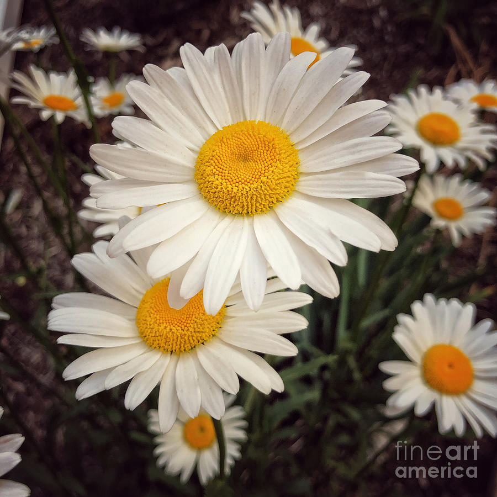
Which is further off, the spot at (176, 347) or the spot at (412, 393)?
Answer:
The spot at (412, 393)
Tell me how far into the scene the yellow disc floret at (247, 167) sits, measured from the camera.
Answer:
15.8 centimeters
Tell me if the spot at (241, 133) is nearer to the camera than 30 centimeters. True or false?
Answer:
True
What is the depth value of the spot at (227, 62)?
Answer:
15.3 centimeters
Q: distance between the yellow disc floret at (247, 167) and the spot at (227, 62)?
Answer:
2.4 centimeters
